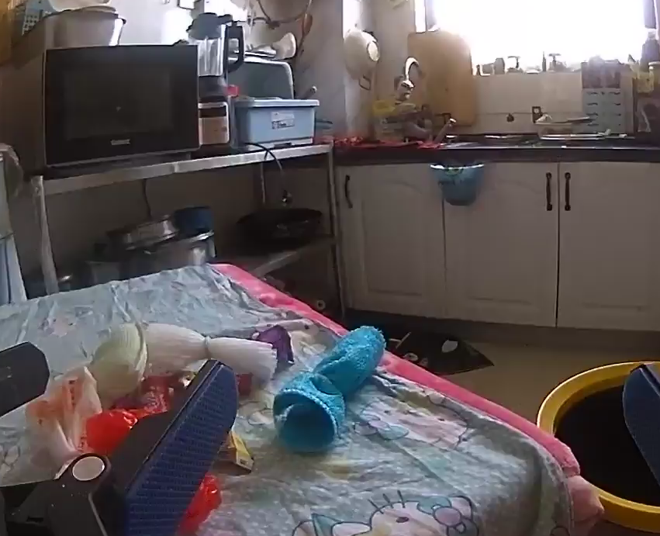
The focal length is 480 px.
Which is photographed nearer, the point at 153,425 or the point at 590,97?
the point at 153,425

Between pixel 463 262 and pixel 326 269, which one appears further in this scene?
pixel 326 269

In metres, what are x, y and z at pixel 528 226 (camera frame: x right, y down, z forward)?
(0.657, -0.137, 1.483)

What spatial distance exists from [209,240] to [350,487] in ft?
3.67

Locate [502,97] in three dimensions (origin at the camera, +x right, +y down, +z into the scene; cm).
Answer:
(75.0, -76.6, 192.8)

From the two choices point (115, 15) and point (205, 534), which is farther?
point (115, 15)

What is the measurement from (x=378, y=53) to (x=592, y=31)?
0.99 m

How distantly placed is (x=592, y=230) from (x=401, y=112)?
1027 mm

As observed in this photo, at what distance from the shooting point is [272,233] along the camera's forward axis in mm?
1687

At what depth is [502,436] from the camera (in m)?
0.33

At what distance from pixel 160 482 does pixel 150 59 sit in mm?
1107

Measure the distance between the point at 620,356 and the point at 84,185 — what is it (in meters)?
1.67

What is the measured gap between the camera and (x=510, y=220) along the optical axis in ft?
4.96

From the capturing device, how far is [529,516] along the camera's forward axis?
0.891ft

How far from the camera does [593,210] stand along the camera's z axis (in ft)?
4.43

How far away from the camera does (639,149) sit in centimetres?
122.1

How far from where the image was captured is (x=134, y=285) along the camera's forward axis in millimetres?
830

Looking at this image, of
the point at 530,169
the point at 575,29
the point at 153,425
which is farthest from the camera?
the point at 575,29

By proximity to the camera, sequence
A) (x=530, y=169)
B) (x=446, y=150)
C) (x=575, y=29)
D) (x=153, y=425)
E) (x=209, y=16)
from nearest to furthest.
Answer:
(x=153, y=425), (x=209, y=16), (x=530, y=169), (x=446, y=150), (x=575, y=29)

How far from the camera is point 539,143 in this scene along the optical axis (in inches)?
58.21

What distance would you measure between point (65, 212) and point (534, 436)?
4.528ft

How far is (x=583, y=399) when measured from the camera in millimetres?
462

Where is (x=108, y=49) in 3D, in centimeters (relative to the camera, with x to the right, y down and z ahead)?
(-52.7, -47.0, 91.5)
